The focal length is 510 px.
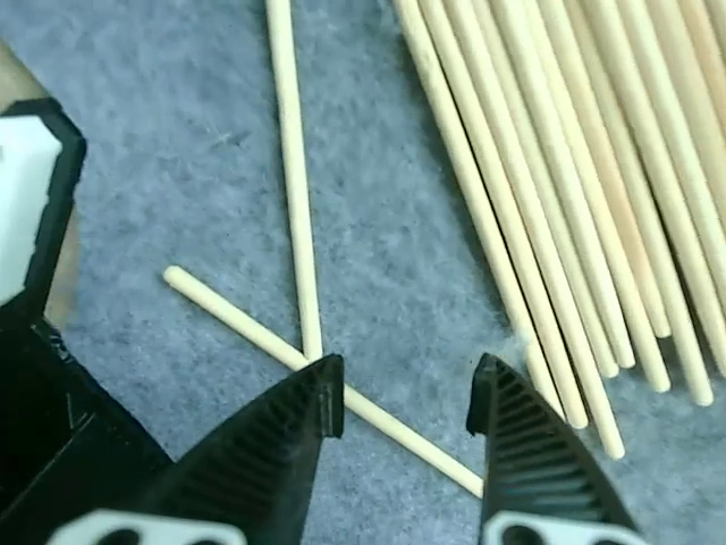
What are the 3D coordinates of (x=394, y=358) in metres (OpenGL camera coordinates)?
(0.005, -0.026, -0.155)

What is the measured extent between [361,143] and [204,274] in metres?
0.058

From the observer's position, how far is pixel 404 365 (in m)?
0.156

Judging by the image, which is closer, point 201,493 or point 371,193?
point 201,493

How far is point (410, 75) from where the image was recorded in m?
0.127

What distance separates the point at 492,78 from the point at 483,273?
0.052 m

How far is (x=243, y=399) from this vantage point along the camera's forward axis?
0.531 feet

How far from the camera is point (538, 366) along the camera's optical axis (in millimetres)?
151

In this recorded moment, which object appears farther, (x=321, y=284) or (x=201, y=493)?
(x=321, y=284)

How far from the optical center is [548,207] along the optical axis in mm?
135

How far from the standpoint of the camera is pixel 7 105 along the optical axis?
130mm

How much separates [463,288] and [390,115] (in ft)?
0.172

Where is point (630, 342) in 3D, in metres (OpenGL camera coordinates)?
(0.076, -0.021, -0.153)

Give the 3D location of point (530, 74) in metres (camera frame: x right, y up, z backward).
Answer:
(0.037, 0.048, -0.123)

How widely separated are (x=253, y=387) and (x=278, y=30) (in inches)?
4.02

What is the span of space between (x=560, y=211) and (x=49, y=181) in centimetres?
13.5

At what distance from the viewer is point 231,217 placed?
14.0 cm

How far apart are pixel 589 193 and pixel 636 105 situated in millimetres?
23

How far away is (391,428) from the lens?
0.531 feet

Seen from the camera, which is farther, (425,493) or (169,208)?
(425,493)

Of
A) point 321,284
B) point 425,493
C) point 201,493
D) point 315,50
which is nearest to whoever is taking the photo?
point 201,493

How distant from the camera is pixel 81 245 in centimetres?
14.4

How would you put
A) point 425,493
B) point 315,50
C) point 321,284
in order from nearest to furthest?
point 315,50 → point 321,284 → point 425,493
